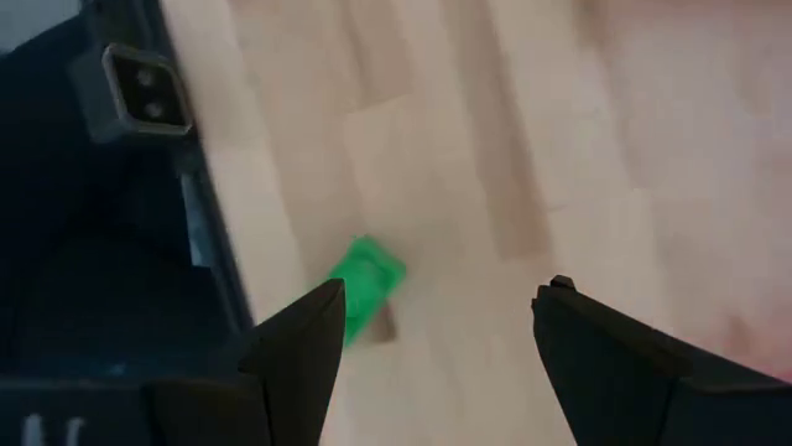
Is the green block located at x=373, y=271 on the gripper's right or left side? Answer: left
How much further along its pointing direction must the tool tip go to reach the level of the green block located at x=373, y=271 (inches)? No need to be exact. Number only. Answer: 4
